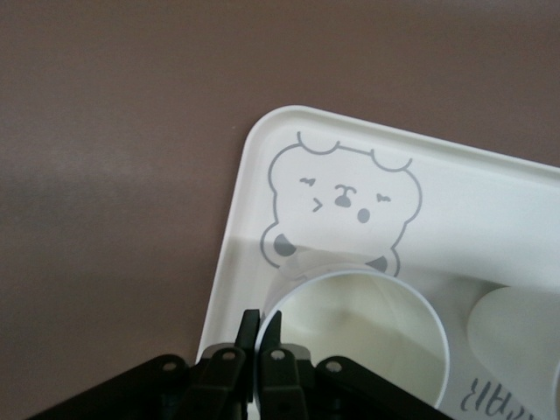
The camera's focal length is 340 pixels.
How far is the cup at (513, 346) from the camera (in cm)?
19.9
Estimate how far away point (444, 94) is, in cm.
22.9
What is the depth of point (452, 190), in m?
0.227
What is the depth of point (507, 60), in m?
0.231
